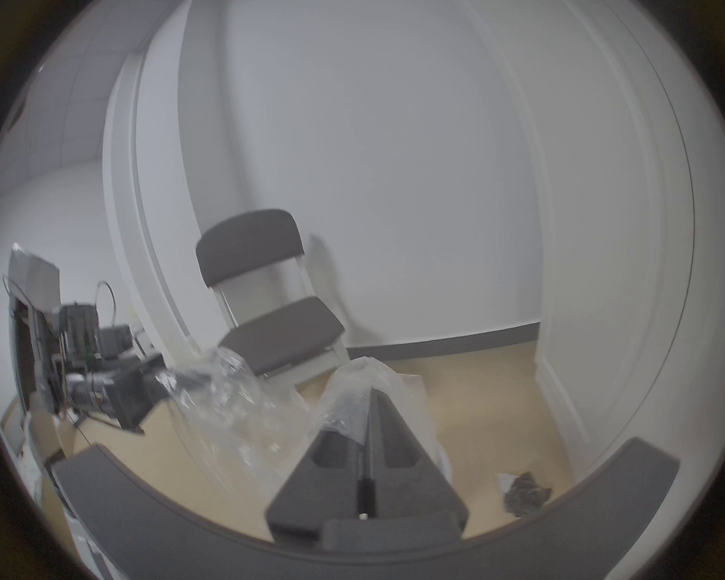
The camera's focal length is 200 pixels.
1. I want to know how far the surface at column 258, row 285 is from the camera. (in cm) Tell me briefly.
It's about 82.9cm away.
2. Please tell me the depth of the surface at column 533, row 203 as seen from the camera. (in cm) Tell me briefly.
Roughly 50.6cm from the viewpoint.
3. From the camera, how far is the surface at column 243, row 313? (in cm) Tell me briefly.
Approximately 71.4cm.
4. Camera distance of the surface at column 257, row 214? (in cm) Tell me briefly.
About 62.1cm from the camera.
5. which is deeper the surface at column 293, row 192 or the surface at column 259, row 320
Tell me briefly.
The surface at column 293, row 192, I'd say.
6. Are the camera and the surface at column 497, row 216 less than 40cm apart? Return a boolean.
False
